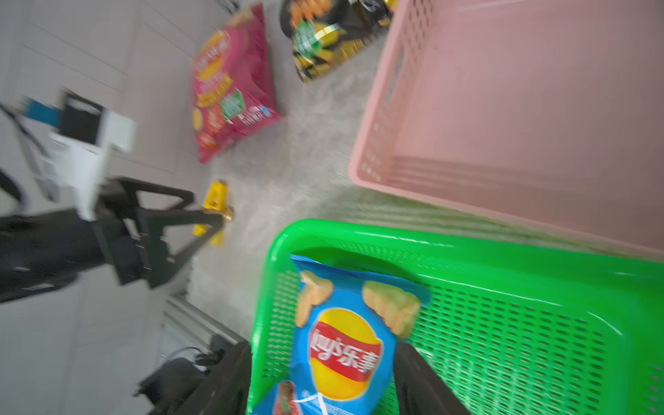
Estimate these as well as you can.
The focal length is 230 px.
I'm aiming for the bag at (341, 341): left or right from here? It's right for the bag at (341, 341).
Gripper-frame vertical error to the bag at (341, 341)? Move the gripper 0.132 m down.
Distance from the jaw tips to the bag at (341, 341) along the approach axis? About 0.103 m.
